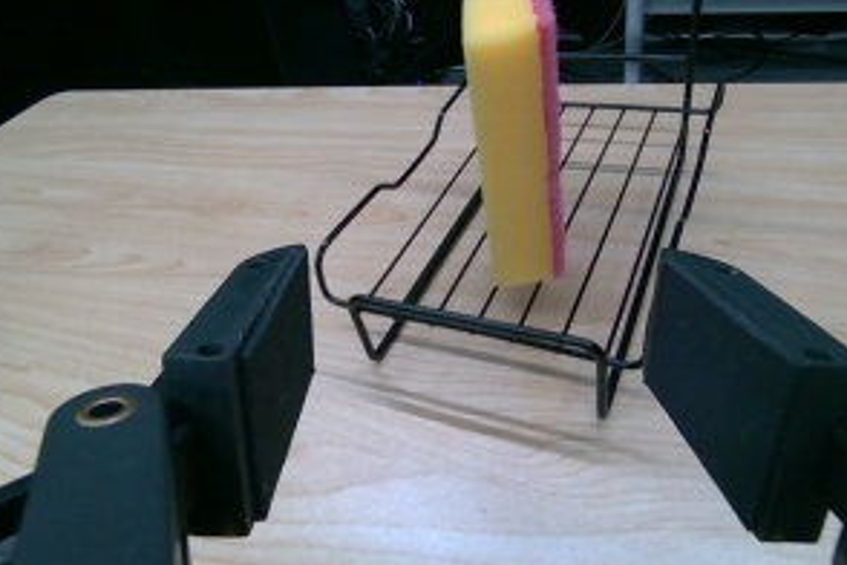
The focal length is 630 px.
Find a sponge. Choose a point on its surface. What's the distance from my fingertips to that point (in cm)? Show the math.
Where the fingertips would meet: pixel (477, 307), depth ≈ 11.2 cm
Sponge: pixel (508, 4), depth ≈ 21.4 cm
Ahead = object depth - fingertip depth = 21.4 - 11.2 = 10.2 cm
Right of the fingertips ≈ 1.9 cm
Down from the fingertips ≈ -9.8 cm
Total distance = sqrt(ahead^2 + right^2 + down^2) = sqrt(10.2^2 + 1.9^2 + (-9.8)^2) = 14.3 cm
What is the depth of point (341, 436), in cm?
26.8
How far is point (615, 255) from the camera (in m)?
0.32
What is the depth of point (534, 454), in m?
0.24
